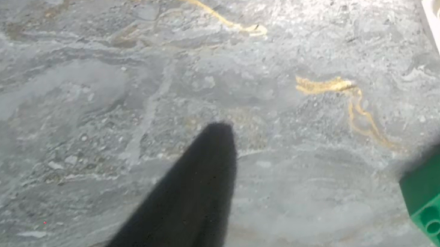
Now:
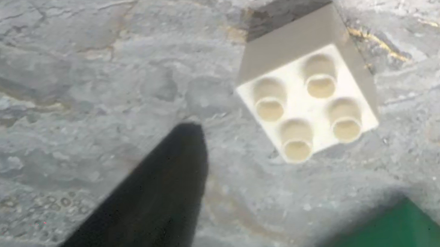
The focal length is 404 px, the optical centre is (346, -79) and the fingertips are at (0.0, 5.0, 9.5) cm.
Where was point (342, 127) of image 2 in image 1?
out of view
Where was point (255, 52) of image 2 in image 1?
out of view
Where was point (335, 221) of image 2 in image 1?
[439, 131]
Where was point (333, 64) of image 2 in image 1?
out of view
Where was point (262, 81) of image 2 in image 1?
out of view
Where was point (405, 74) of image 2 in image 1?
out of view
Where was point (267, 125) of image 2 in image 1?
[438, 30]
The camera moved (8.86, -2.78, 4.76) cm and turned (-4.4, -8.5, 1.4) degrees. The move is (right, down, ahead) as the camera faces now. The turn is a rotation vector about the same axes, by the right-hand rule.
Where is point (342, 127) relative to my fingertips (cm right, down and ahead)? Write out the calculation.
Same point in image 1: out of view, so can't triangulate
Depth ≈ 12.0 cm
Right of the camera ≈ -0.1 cm
Down from the camera ≈ 5.7 cm
Offset = (right, down, depth) − fingertips = (-0.1, 5.7, 12.0) − (0.0, 5.0, 9.5) = (-0.1, 0.7, 2.5) cm
Between the fingers? no
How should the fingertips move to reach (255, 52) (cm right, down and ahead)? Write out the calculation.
Same point in image 1: out of view, so can't triangulate
Depth ≈ 12.7 cm
Right of the camera ≈ -2.8 cm
Down from the camera ≈ 3.9 cm
Offset = (right, down, depth) − fingertips = (-2.8, 3.9, 12.7) − (0.0, 5.0, 9.5) = (-2.8, -1.1, 3.2) cm
Between the fingers? no
